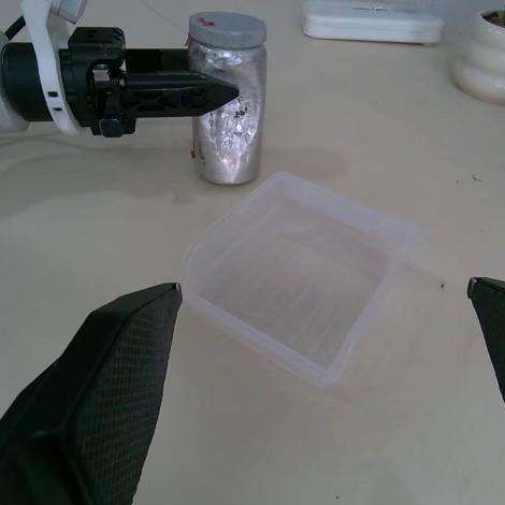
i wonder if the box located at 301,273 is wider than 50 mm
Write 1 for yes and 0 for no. 1
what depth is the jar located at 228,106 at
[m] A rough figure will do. The depth is 0.28 m.
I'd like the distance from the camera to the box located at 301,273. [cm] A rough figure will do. It's about 27 cm away.
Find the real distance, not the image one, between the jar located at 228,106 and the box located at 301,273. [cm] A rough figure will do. Around 12 cm, point to point.
